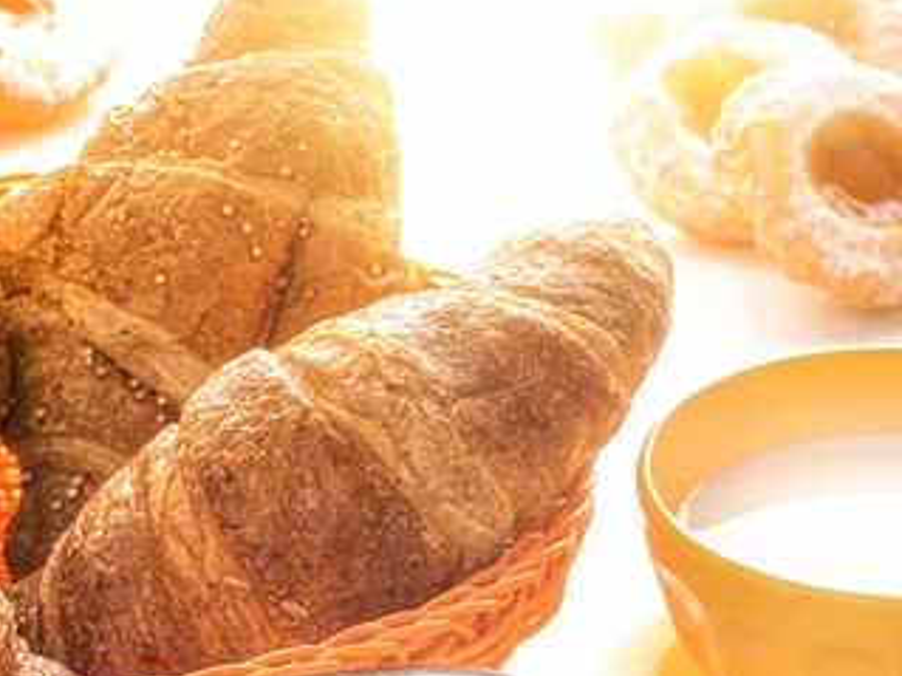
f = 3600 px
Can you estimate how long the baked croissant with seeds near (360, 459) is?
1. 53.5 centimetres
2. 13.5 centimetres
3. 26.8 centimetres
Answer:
2. 13.5 centimetres
